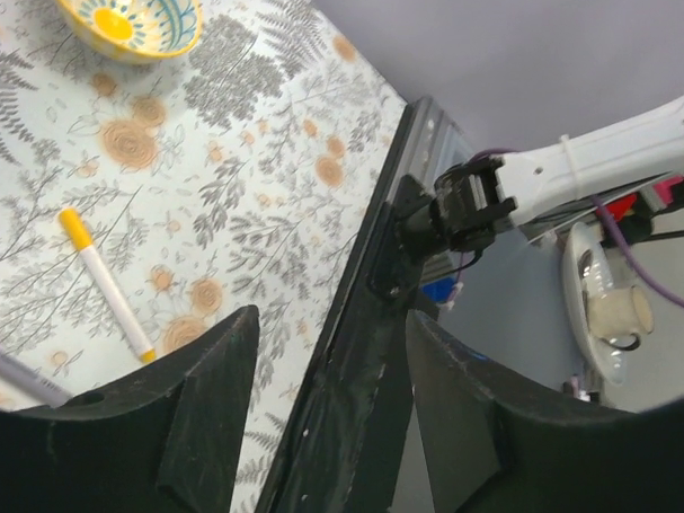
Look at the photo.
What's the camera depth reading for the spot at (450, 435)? approx. 9.3 centimeters
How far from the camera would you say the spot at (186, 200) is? approx. 38.2 centimeters
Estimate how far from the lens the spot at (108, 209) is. approx. 33.6 centimeters
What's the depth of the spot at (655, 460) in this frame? approx. 3.9 centimeters
